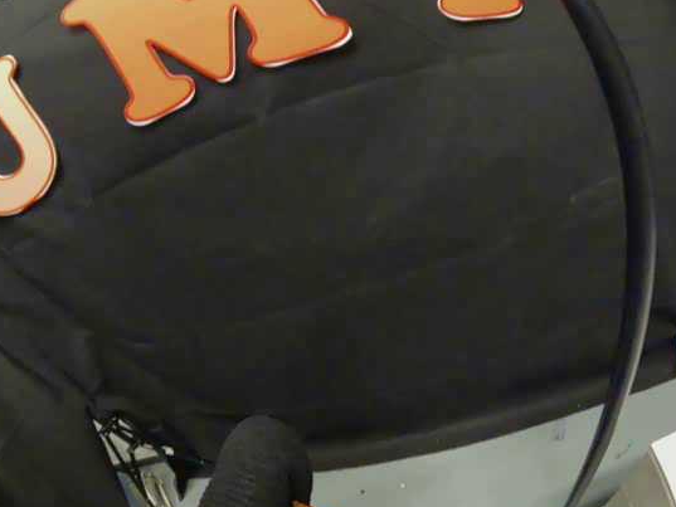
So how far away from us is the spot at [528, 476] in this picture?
Its depth is about 88.0 centimeters.
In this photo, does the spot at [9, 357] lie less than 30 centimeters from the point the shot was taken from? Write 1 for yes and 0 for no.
0
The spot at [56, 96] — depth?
The spot at [56, 96] sits about 52.9 centimeters away.
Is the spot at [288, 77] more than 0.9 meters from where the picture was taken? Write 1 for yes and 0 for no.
0
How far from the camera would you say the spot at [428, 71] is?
About 59.6 centimeters.
